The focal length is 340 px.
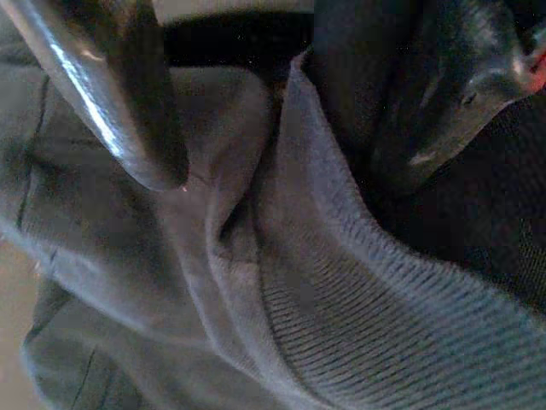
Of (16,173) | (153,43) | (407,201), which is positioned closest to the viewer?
(153,43)

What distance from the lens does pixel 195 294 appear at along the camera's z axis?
4.19 inches

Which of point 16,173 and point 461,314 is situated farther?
point 16,173

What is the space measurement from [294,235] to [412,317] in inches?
1.35

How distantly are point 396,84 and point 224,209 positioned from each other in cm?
5.5

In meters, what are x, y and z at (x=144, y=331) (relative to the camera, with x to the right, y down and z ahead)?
(-0.047, 0.044, 0.125)

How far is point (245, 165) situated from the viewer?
0.100 metres

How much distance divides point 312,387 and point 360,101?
0.066 meters

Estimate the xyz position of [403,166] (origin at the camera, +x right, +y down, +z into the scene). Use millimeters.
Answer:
(30, -10, 78)

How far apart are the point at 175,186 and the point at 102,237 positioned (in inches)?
1.42

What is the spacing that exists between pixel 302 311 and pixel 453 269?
3.5 cm

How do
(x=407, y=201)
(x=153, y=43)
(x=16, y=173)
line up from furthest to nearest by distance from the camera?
(x=16, y=173) > (x=407, y=201) > (x=153, y=43)

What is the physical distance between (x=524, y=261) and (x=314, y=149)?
51mm

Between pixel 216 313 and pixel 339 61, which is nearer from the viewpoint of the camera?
pixel 339 61

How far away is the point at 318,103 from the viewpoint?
0.078 meters

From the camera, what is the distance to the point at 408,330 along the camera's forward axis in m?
0.069

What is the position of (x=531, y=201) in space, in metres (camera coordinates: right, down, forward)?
(0.056, -0.002, 0.073)

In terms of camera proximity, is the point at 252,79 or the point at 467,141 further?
the point at 252,79

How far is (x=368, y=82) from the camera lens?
0.241ft

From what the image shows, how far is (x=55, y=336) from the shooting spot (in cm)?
15.3

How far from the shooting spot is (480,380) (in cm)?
6.0

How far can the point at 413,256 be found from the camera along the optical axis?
2.63 inches

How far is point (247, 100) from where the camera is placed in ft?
0.333
